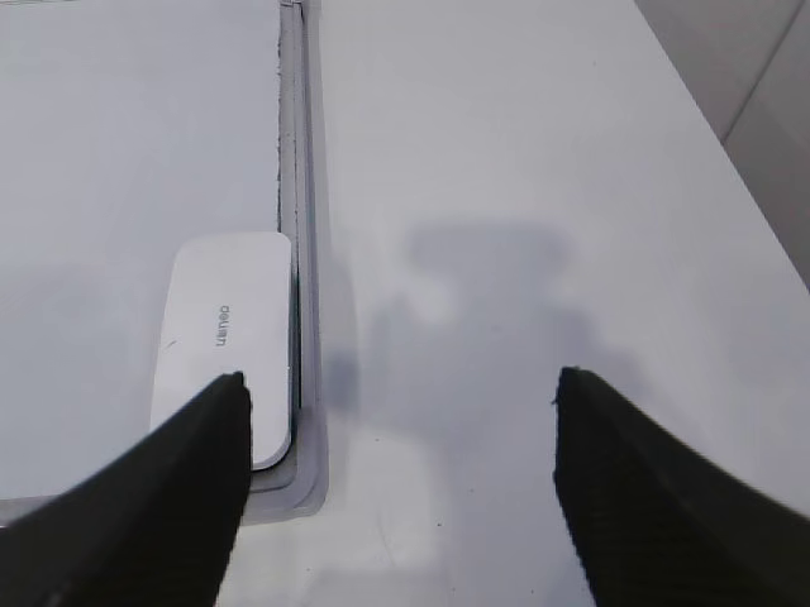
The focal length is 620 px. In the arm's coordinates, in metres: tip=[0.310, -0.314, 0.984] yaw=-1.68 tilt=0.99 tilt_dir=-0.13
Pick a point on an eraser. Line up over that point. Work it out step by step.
Eraser: pixel (224, 342)
Going straight down, the gripper lands at: (380, 561)
Gap right in the picture ≈ -0.074 m
Gap up in the picture ≈ 0.091 m
Picture right, in the arm's axes = (cos(yaw), sin(yaw)) = (cos(-1.68), sin(-1.68)) = (-0.109, -0.994)
Picture up, in the arm's axes = (-sin(yaw), cos(yaw)) = (0.994, -0.109)
Move = gap right * picture right + gap up * picture up = -0.074 * (-0.109, -0.994) + 0.091 * (0.994, -0.109) = (0.099, 0.064) m
Target = tip + move = (0.310, -0.314) + (0.099, 0.064) = (0.409, -0.250) m
Length of the move = sqrt(0.099^2 + 0.064^2) = 0.118 m
Lined up already (within 0.02 m)? 0.118 >= 0.02, so no
